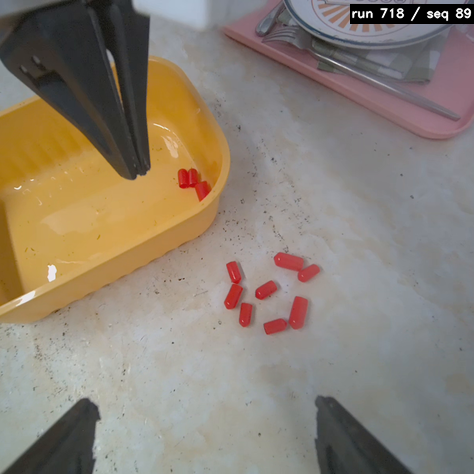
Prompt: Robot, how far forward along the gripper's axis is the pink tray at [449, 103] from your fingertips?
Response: 245 mm

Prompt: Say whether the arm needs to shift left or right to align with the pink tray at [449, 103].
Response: right

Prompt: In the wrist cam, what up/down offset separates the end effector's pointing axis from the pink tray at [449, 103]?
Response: up by 92 mm

